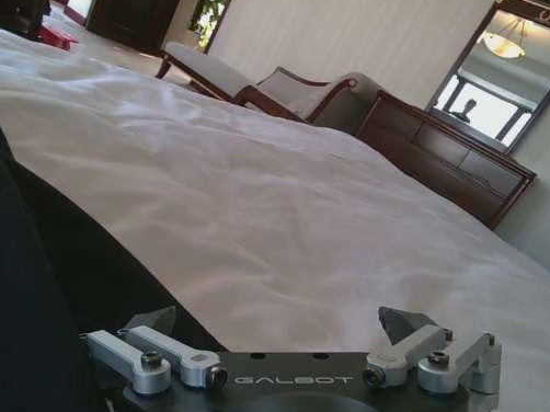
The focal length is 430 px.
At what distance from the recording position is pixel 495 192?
106.31 inches

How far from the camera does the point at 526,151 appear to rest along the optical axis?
3.020 m

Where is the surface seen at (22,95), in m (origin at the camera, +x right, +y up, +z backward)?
(-0.245, 0.107, -0.407)

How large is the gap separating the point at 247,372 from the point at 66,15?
5.098 m

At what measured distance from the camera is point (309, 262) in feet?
1.485

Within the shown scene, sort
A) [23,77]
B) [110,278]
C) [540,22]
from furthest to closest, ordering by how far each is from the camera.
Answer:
1. [540,22]
2. [23,77]
3. [110,278]

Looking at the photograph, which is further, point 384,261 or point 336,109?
point 336,109

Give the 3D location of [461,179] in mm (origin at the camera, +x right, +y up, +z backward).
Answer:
(1195, 170, -2800)

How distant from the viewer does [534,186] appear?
117.92 inches

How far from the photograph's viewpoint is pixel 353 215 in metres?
0.653

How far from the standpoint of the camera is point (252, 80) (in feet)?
13.748

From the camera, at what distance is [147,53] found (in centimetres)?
483.9

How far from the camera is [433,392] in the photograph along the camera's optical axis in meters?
0.119

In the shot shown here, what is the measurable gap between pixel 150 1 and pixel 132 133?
473.5 centimetres

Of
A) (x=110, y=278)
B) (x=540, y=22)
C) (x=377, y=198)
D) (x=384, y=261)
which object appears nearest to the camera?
(x=110, y=278)

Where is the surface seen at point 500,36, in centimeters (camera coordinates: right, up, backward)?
(156.6, 118.0, -306.5)

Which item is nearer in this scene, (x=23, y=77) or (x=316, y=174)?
(x=23, y=77)

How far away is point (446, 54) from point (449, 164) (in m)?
0.993

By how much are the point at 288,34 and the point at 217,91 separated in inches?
40.89

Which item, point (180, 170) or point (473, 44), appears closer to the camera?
point (180, 170)

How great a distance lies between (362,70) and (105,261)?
366.5cm

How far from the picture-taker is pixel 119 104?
55.5 cm

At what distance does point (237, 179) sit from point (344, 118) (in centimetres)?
285.8
